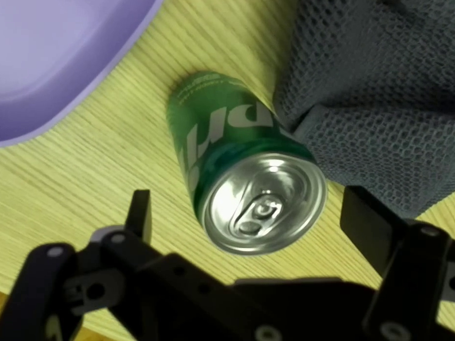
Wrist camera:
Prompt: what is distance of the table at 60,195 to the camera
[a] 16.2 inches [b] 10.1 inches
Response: [b]

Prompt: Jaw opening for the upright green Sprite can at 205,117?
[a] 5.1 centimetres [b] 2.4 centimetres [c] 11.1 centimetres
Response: [a]

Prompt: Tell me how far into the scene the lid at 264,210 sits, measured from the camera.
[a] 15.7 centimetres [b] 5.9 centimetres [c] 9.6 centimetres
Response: [a]

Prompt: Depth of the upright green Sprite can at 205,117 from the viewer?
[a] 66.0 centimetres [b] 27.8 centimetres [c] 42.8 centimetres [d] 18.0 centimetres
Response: [d]

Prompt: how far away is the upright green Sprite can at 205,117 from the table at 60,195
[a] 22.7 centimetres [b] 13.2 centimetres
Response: [b]

